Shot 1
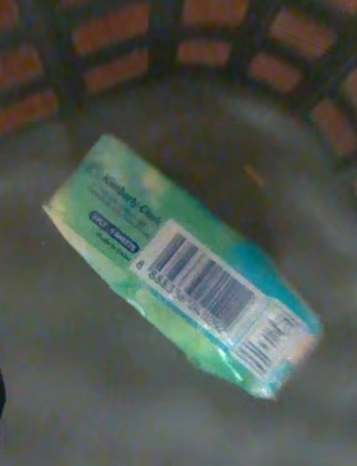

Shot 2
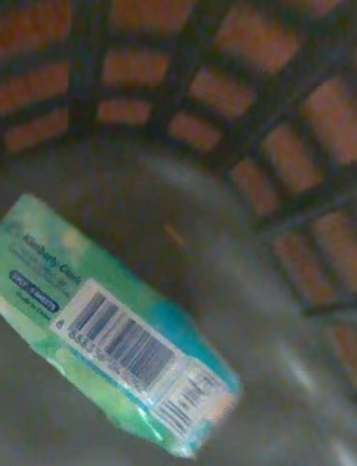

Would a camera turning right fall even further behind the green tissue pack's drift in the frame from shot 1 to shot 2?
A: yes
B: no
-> A
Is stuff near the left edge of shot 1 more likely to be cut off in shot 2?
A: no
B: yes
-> B
